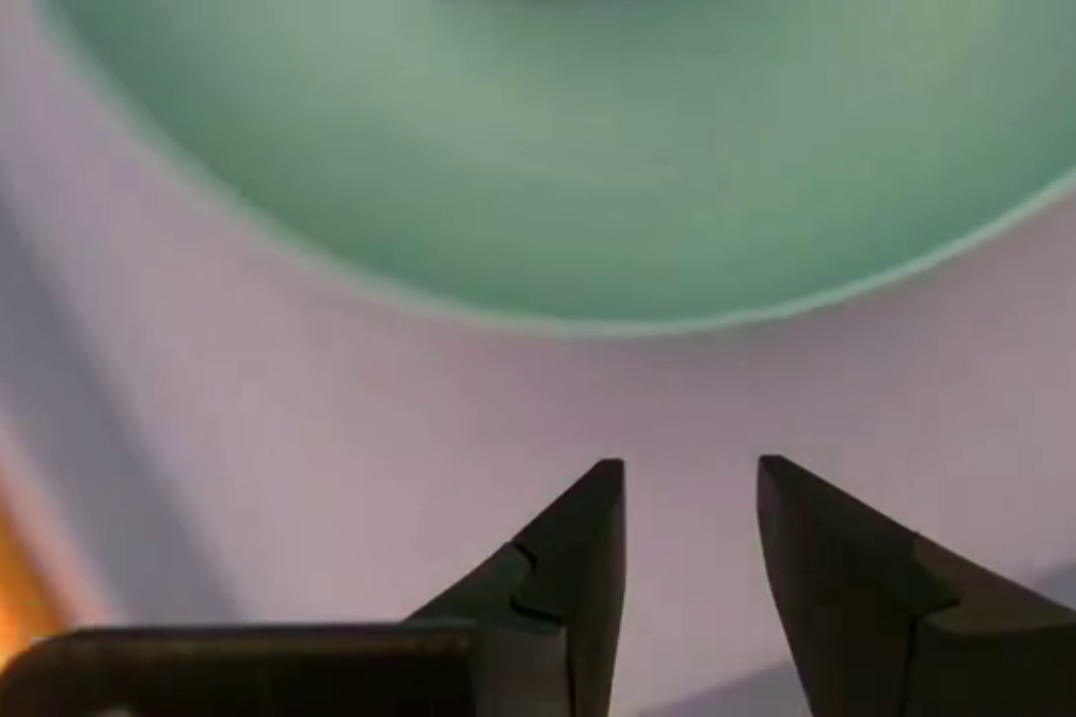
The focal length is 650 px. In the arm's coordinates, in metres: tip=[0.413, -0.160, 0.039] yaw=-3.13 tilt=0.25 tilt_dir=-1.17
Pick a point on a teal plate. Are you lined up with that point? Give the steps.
Teal plate: pixel (576, 166)
Where the gripper would land: (686, 430)
Offset right in the image ≈ -0.023 m
Offset up in the image ≈ 0.057 m
Image right, in the arm's axes = (cos(yaw), sin(yaw)) = (cos(-3.13), sin(-3.13)) = (-1.000, -0.012)
Image up, in the arm's axes = (-sin(yaw), cos(yaw)) = (0.012, -1.000)
Move = offset right · image right + offset up · image up = -0.023 · (-1.000, -0.012) + 0.057 · (0.012, -1.000) = (0.024, -0.057) m
Goal = tip + move = (0.413, -0.160) + (0.024, -0.057) = (0.437, -0.217) m
Distance to move = √(0.024² + (-0.057)²) = 0.062 m
Lined up (within 0.02 m)? 0.062 ≥ 0.02, so no
